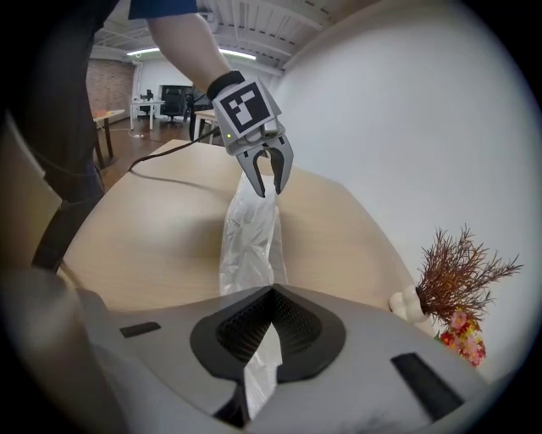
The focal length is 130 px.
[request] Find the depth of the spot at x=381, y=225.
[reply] 551 millimeters.
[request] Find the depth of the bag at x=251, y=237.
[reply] 238 millimeters.
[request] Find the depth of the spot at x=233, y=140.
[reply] 162 millimeters.
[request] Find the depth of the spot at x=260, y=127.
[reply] 169 millimeters.
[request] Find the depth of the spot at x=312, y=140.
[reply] 1211 millimeters.
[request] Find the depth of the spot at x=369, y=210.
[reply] 627 millimeters.
